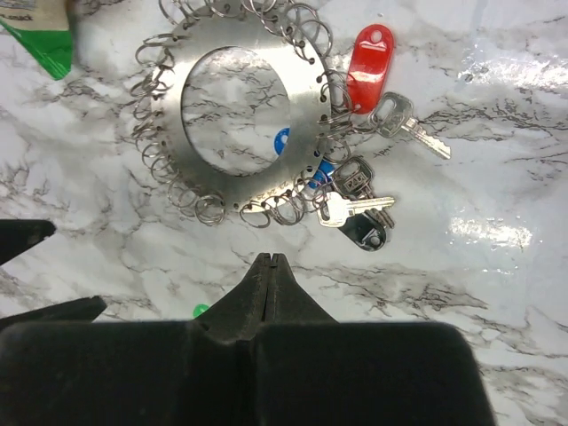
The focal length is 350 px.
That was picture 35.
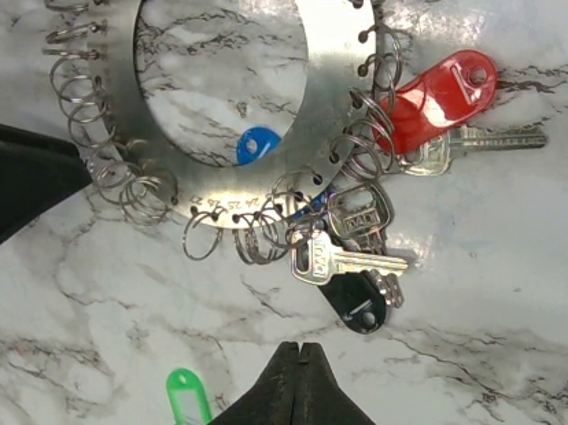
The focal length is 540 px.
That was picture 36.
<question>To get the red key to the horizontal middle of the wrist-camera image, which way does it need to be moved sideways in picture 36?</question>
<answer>left</answer>
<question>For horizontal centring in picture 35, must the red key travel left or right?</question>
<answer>left</answer>
